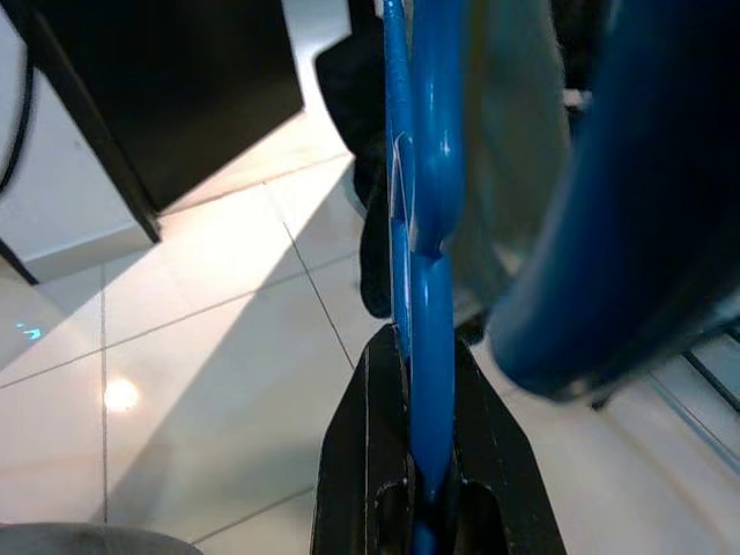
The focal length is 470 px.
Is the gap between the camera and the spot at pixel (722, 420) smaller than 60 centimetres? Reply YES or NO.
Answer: NO
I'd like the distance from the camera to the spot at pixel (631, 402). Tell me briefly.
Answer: Maybe 87.5 centimetres.
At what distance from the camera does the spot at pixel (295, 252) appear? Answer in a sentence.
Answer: I'd say 123.1 centimetres.
